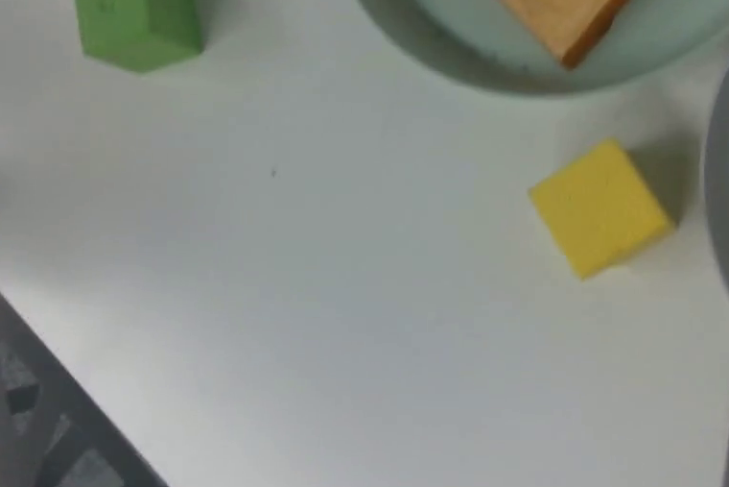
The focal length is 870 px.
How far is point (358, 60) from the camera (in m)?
0.357
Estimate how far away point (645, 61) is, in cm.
31.3
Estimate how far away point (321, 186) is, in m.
0.359
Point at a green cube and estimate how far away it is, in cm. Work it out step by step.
Position in the image: (140, 28)
Endpoints: (79, 26), (194, 2)
Size in the image = √((194 - 79)² + (26 - 2)²) = 117 px
True size ≈ 4.8 cm
Distance = focal length × true size / size in the image = 870 × 4.8 / 117 = 35.7 cm
